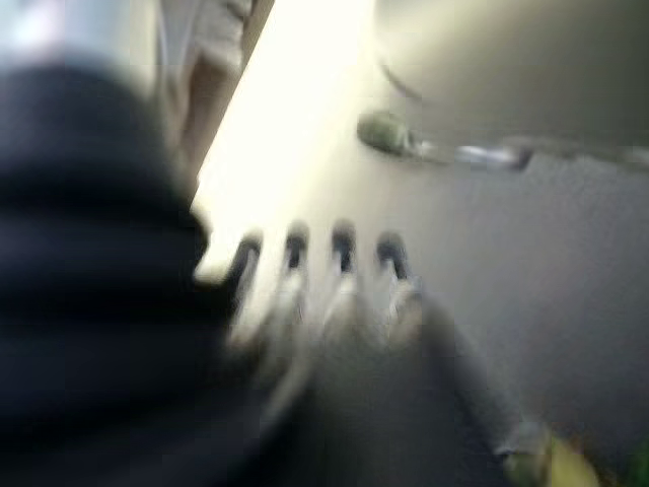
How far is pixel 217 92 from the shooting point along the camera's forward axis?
410mm
